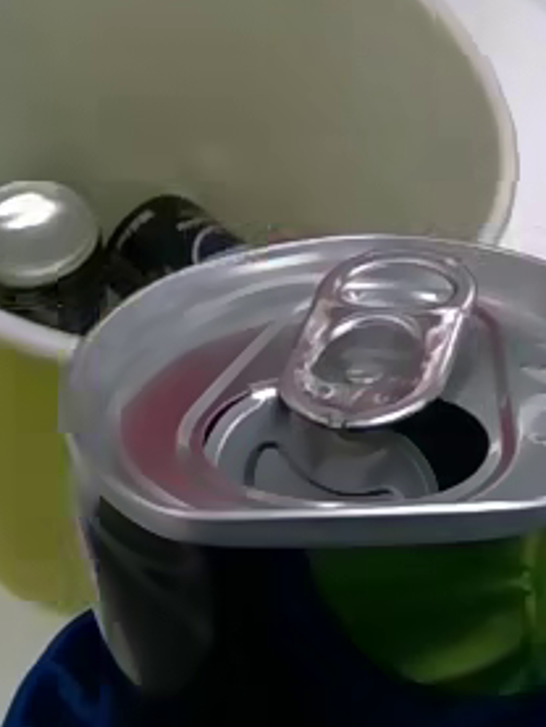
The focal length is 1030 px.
Prompt: does the surface at (3, 14) sit closer to the lens than the surface at (177, 206) does
Write 1 for yes and 0 for no.
Response: 1

Prompt: Checking: how far is the surface at (363, 150) from my camera right now? Give it in metres. Roughly is fine.
Response: 0.39 m

Prompt: Depth of the surface at (158, 93) from the viewer? Give it in metres. Roughly is fine.
Response: 0.42 m

